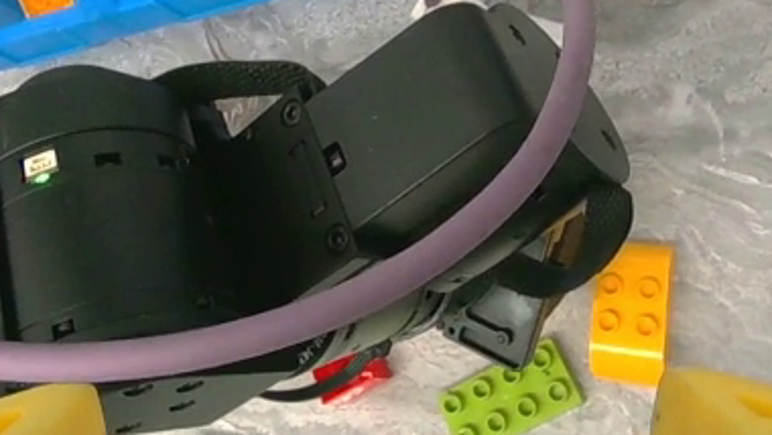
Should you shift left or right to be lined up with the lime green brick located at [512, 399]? right
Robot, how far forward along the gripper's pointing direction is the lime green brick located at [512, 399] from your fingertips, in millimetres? approx. 204 millimetres
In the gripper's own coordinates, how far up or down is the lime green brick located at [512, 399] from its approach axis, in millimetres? down: 204 millimetres
